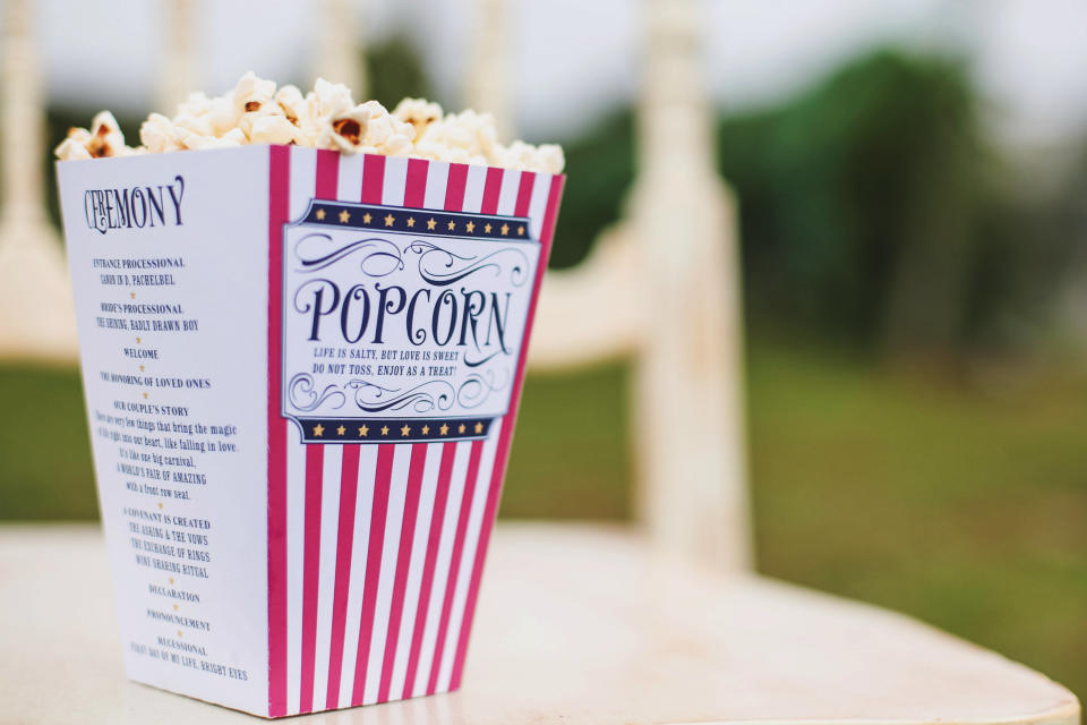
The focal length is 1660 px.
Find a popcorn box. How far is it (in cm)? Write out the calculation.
Location: (302, 409)
Edge pixels: (289, 713), (311, 151)
Apparent size = sqrt((311 - 289)^2 + (713 - 151)^2) = 562 px
Physical size ≈ 17.5 cm
Depth = focal length * physical size / apparent size = 1660 * 17.5 / 562 = 51.7 cm
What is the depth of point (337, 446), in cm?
50.8
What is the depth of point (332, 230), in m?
0.49
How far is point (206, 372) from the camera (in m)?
0.50
